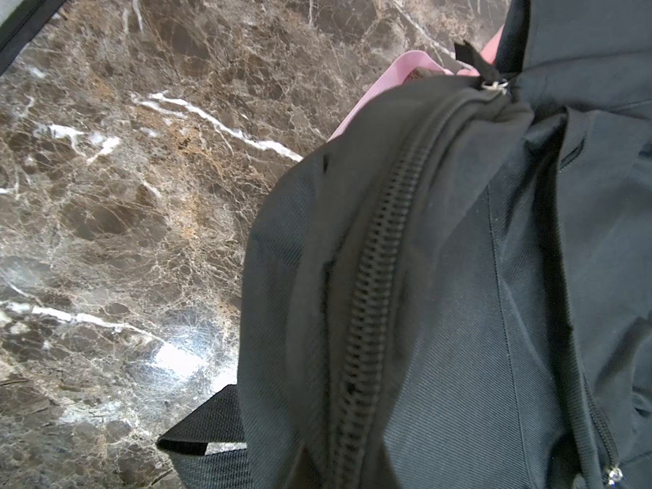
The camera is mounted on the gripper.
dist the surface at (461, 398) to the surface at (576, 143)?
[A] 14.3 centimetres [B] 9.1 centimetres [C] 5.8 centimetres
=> A
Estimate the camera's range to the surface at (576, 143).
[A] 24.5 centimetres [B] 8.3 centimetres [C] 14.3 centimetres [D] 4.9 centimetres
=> C
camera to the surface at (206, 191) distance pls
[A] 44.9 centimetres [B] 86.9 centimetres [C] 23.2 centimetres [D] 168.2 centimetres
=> C
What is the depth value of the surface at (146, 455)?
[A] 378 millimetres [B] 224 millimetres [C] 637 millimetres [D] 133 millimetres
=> B
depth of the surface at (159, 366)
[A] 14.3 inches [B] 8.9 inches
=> B
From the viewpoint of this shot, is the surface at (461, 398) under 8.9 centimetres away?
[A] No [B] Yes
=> A
